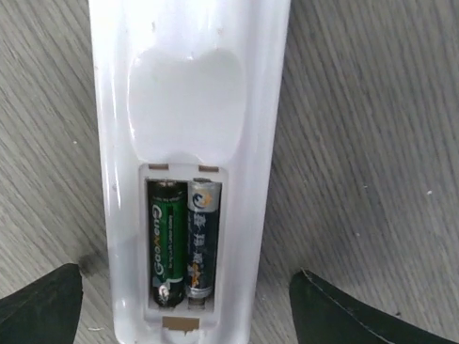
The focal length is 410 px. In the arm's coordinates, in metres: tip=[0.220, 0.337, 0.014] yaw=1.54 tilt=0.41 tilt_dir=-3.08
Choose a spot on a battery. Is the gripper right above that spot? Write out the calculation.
Battery: pixel (166, 196)
Going straight down, the gripper lands at: (184, 272)
Offset right in the picture ≈ -0.004 m
Offset up in the picture ≈ 0.038 m
Picture right, in the arm's axes = (cos(yaw), sin(yaw)) = (cos(1.54), sin(1.54)) = (0.031, 1.000)
Picture up, in the arm's axes = (-sin(yaw), cos(yaw)) = (-1.000, 0.031)
Move = offset right × picture right + offset up × picture up = -0.004 × (0.031, 1.000) + 0.038 × (-1.000, 0.031) = (-0.038, -0.003) m
Goal = tip + move = (0.220, 0.337) + (-0.038, -0.003) = (0.182, 0.334) m
Length of the move = √((-0.038)² + (-0.003)²) = 0.038 m
Lined up (within 0.02 m)? 0.038 ≥ 0.02, so no
